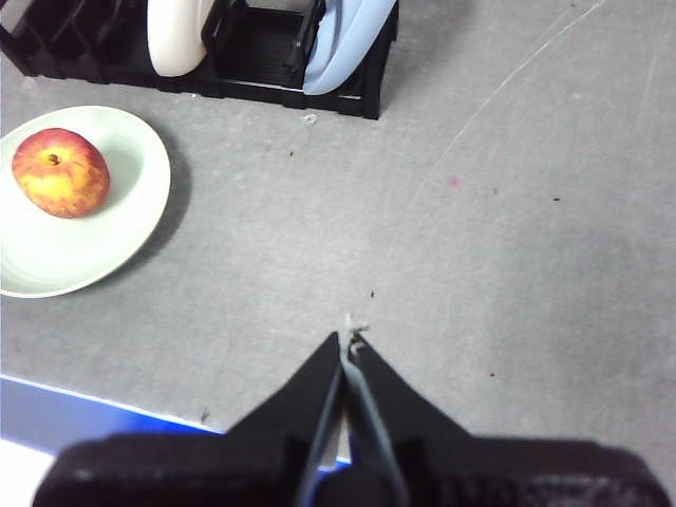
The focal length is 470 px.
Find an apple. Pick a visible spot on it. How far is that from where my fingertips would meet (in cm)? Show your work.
Where the fingertips would meet: pixel (346, 343), depth ≈ 13.4 cm
Apple: pixel (59, 169), depth ≈ 39.2 cm
Forward = object depth − fingertip depth = 39.2 − 13.4 = 25.8 cm
Right of the fingertips ≈ -23.5 cm
Down from the fingertips ≈ -9.4 cm
Total distance = √(forward² + right² + down²) = √(25.8² + (-23.5)² + (-9.4)²) = 36.1 cm
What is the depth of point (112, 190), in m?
0.458
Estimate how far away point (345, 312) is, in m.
0.397
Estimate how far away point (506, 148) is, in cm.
45.1
